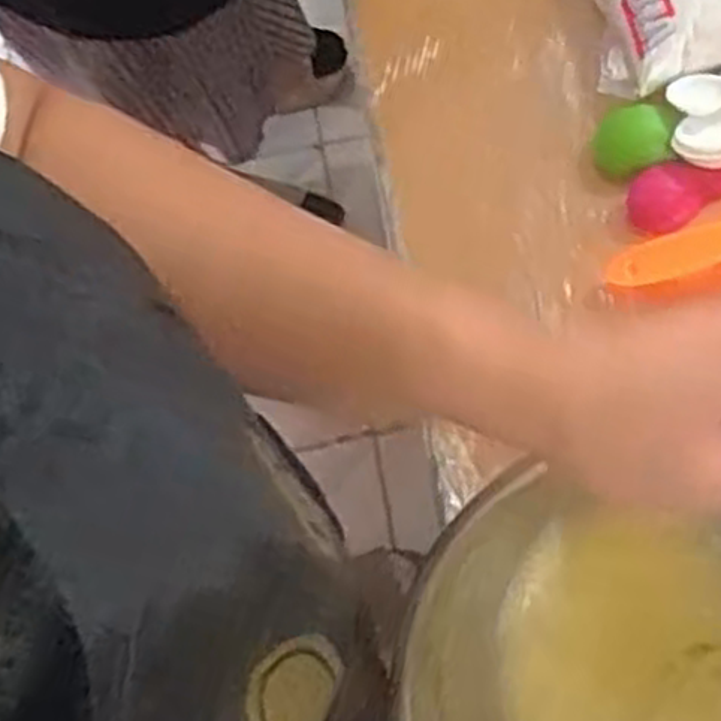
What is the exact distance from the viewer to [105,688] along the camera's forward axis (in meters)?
0.19

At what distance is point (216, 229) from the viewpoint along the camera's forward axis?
0.38 m

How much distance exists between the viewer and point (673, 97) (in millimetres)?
568

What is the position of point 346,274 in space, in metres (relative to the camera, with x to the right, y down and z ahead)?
(-0.004, -0.029, 0.362)

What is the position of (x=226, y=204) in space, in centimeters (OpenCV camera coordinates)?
(-4.5, -5.4, 38.2)

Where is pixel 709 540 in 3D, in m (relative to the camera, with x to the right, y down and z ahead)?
(0.155, 0.080, 0.481)

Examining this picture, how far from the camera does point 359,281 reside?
36.0cm

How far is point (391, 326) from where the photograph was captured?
0.35m

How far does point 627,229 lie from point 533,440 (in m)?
0.27

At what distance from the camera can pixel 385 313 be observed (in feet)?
1.16

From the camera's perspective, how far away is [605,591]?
484mm

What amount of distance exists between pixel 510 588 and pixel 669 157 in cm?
24.3

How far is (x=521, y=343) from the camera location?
337 millimetres

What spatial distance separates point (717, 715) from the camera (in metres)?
0.48
